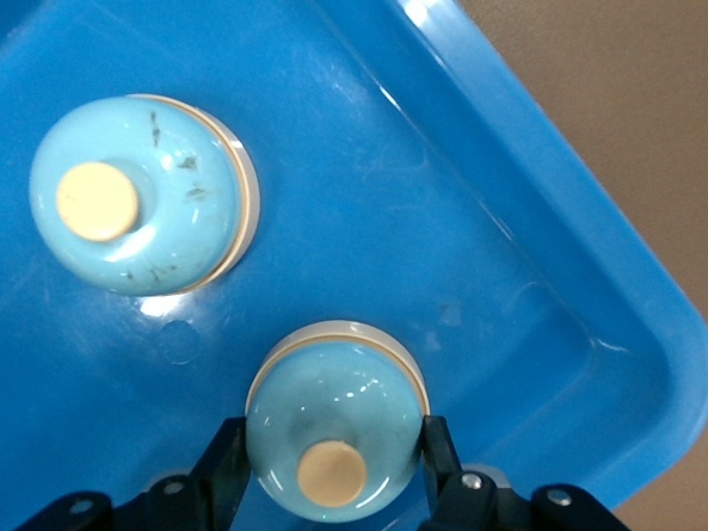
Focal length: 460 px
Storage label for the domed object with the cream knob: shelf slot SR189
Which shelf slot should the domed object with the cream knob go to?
It should go to shelf slot SR189.
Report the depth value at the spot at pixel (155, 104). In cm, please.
Somewhere near 12.8 centimetres.
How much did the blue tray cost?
I can't tell the tray's price from a photo.
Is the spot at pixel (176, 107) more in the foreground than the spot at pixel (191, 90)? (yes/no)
Yes
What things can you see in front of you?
I can see two light blue domed objects with cream knobs, a blue tray on a brown surface, and my black gripper fingers.
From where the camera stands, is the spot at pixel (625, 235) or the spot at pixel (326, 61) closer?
Pretty sure it's the spot at pixel (625, 235).
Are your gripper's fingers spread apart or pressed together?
Spread apart.
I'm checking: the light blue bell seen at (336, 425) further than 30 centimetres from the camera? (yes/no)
No
